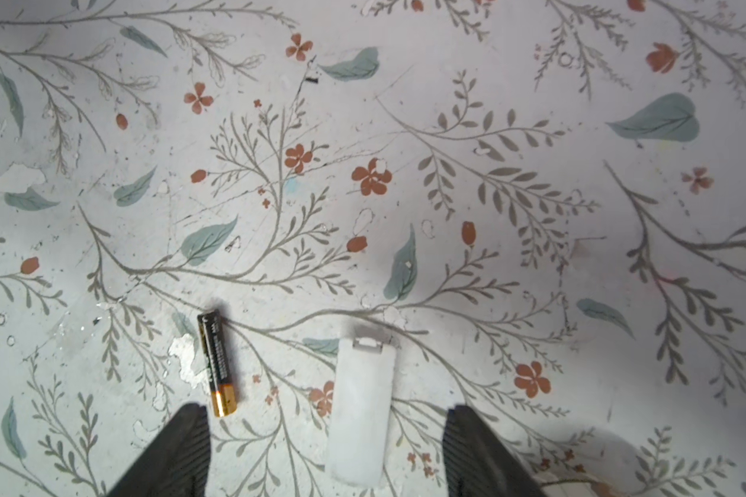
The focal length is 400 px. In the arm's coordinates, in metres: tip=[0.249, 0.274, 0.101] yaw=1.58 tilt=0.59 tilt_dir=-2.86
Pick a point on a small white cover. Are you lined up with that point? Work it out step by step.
Small white cover: pixel (359, 409)
Going straight down, the gripper lands at: (353, 346)
Offset right in the picture ≈ 0.003 m
Offset up in the picture ≈ -0.025 m
Picture right, in the arm's axes = (cos(yaw), sin(yaw)) = (cos(1.58), sin(1.58)) = (-0.009, 1.000)
Picture up, in the arm's axes = (-sin(yaw), cos(yaw)) = (-1.000, -0.009)
Move = offset right × picture right + offset up × picture up = 0.003 × (-0.009, 1.000) + (-0.025) × (-1.000, -0.009) = (0.025, 0.003) m
New position = tip + move = (0.249, 0.274) + (0.025, 0.003) = (0.274, 0.277) m
Distance to move = √(0.025² + 0.003²) = 0.025 m
Lined up (within 0.02 m)? 0.025 ≥ 0.02, so no
